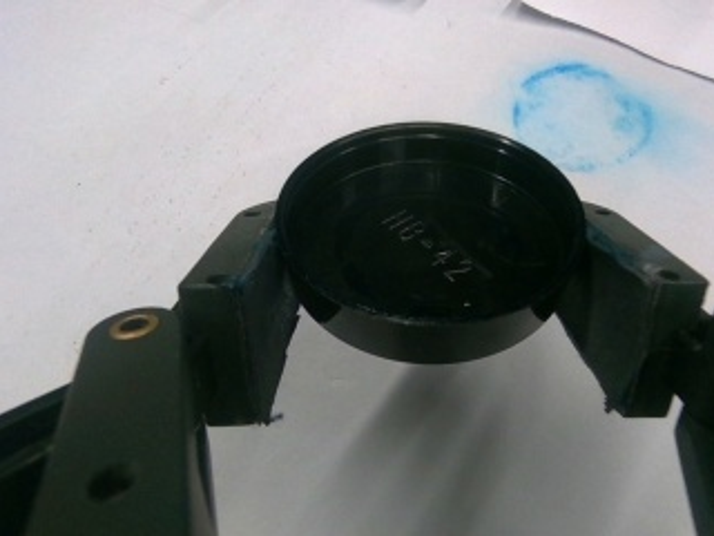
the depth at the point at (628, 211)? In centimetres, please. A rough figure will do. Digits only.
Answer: 14
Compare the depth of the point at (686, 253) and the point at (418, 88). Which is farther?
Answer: point at (418, 88)
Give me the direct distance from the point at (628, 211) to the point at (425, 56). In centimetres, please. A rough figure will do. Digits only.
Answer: 10
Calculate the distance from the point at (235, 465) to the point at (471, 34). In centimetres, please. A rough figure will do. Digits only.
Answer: 18
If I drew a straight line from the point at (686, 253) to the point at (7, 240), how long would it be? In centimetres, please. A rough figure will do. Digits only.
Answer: 23
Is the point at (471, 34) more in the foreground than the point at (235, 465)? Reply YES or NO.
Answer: NO
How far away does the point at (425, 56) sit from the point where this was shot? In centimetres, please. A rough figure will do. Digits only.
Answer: 19
